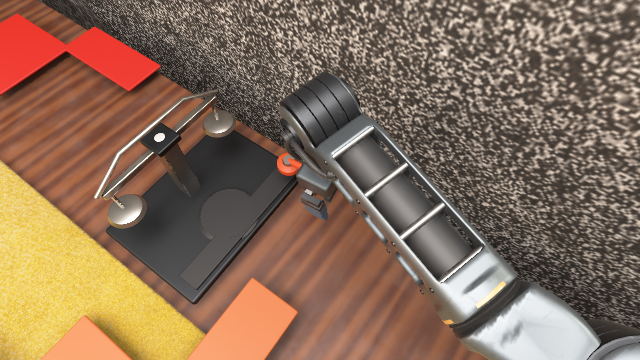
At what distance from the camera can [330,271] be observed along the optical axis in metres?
0.642

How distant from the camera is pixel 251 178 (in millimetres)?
716

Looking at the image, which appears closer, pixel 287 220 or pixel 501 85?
pixel 501 85

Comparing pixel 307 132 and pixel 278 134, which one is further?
pixel 278 134

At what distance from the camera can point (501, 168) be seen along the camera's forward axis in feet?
2.178

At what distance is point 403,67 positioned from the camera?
2.064 feet

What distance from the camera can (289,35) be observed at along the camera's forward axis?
743 millimetres

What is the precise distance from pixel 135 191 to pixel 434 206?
0.590 meters

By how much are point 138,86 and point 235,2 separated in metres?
0.293

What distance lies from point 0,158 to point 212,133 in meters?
0.463

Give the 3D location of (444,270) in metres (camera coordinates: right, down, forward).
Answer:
(0.108, 0.079, 0.329)

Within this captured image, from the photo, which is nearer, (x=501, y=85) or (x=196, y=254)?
(x=501, y=85)

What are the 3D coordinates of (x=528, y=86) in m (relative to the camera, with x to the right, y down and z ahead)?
(0.286, -0.128, 0.520)

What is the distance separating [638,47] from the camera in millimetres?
411

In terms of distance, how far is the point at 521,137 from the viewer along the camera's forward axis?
0.590m

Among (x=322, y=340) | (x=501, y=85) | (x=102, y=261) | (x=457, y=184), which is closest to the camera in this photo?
(x=501, y=85)

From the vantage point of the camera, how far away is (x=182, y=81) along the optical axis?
48.38 inches

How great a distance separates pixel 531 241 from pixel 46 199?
3.077 feet

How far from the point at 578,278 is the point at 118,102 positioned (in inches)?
40.51

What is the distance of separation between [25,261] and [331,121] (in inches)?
23.91

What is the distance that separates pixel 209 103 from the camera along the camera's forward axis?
61.8 cm

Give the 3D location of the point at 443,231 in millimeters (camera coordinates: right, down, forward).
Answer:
(110, 46, 338)

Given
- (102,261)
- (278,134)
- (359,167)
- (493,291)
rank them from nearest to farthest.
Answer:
(493,291), (359,167), (102,261), (278,134)
